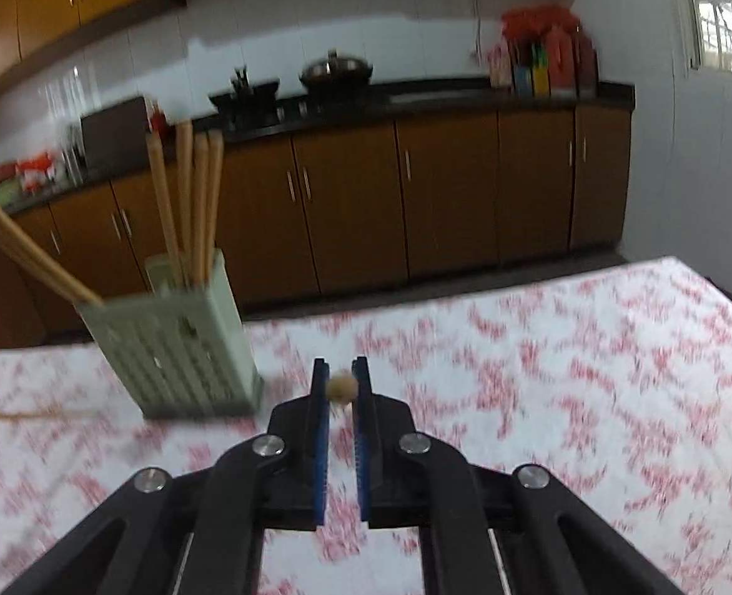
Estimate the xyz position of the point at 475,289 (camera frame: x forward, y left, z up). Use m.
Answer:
(1.611, -0.473, 0.033)

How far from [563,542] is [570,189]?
1757mm

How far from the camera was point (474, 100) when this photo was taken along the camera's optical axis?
1358 millimetres

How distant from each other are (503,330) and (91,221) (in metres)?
1.611

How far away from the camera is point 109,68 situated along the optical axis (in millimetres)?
1415

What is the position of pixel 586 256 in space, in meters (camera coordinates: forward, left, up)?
(1.717, -1.128, 0.192)

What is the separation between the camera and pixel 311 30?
151.1cm

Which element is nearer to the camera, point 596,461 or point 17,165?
point 596,461

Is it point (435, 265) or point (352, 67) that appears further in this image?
point (435, 265)

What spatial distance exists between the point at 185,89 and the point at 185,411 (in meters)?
1.834

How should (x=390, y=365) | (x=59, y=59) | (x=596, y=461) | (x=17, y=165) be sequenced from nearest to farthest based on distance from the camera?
1. (x=596, y=461)
2. (x=390, y=365)
3. (x=59, y=59)
4. (x=17, y=165)

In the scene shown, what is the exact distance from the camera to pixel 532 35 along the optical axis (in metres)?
1.430

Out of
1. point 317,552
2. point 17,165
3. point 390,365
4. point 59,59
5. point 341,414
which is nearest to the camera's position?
point 317,552

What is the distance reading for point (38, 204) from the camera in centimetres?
120.3

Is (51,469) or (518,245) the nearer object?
(51,469)

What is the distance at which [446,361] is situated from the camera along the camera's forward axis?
0.375 meters

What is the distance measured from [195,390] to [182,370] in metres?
0.025

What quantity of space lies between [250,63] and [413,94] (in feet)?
2.715

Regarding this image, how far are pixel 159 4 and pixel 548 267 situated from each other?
2197 mm

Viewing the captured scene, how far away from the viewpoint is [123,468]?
276 millimetres

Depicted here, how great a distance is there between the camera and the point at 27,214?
1.208 metres

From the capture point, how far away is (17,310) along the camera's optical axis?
1301 millimetres

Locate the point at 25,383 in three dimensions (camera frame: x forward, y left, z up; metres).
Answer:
(0.369, 0.470, -0.130)
